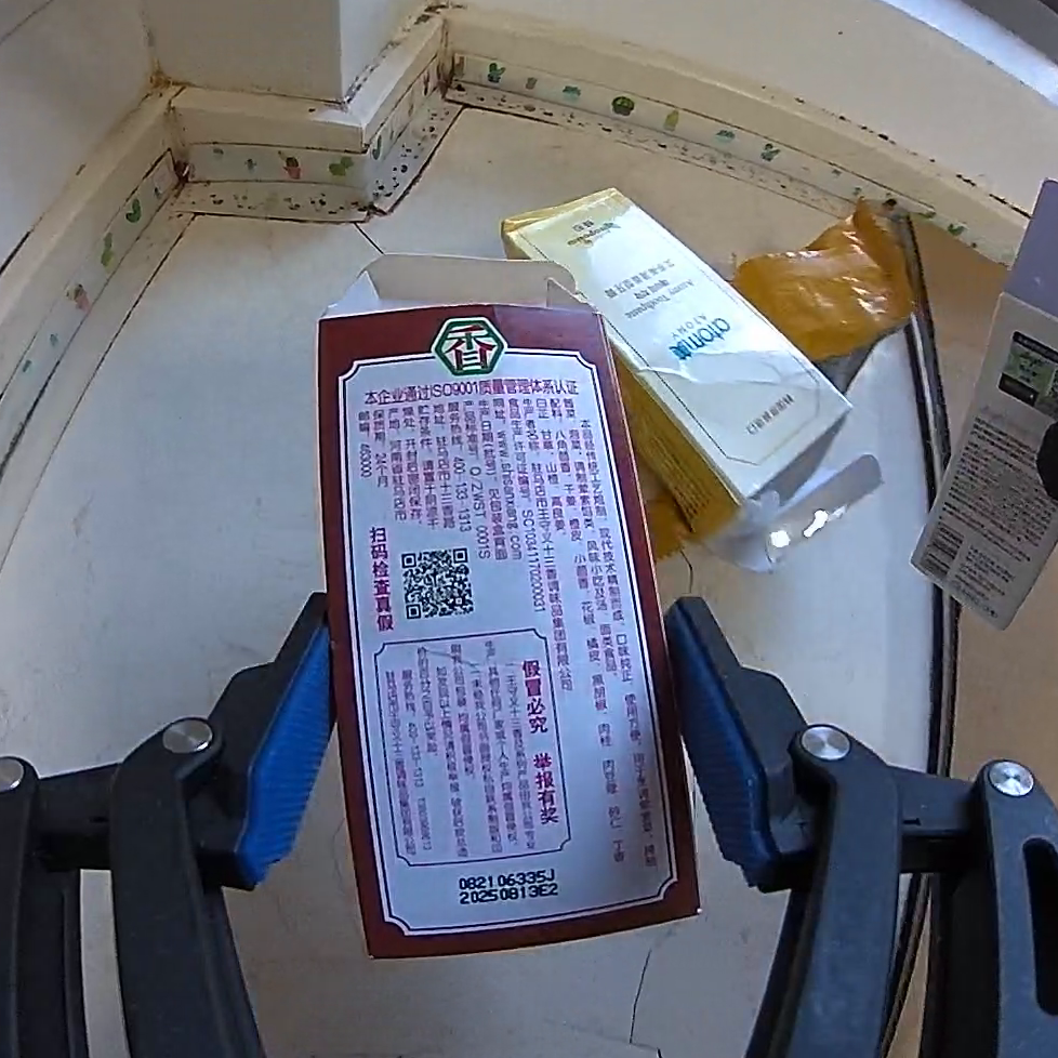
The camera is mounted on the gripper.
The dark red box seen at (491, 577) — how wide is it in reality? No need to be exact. About 6 centimeters
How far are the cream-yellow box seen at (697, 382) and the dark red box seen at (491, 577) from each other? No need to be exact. About 10 centimeters
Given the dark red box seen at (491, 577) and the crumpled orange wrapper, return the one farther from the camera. The crumpled orange wrapper
